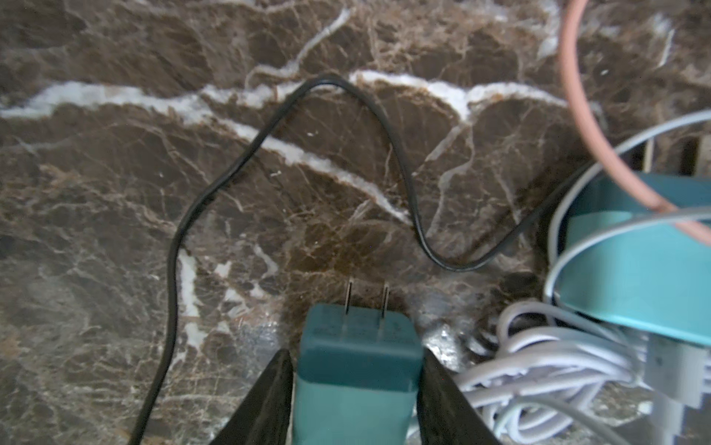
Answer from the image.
**Question:** 20 cm — is the surface at column 312, row 391 closer than that to the camera?
**Answer:** yes

**Question:** Calculate the distance from the surface at column 312, row 391 to the surface at column 396, row 366.
**Answer:** 2.8 cm

**Question:** How far do you reckon the surface at column 455, row 84 is from the surface at column 67, row 214?
**Answer:** 15.4 cm

**Question:** dist the surface at column 490, row 16 to the surface at column 537, row 164?
**Answer:** 5.5 cm

**Question:** From the camera, how far is the surface at column 404, row 260?
**Answer:** 10.1 cm

**Question:** Estimate depth: the surface at column 490, row 16.
**Answer:** 9.1 cm

**Question:** 5 cm: is the surface at column 67, row 214 farther than that from the camera?
**Answer:** yes

**Question:** What's the z-distance of the surface at column 455, row 84 from the camera?
**Answer:** 9.3 cm

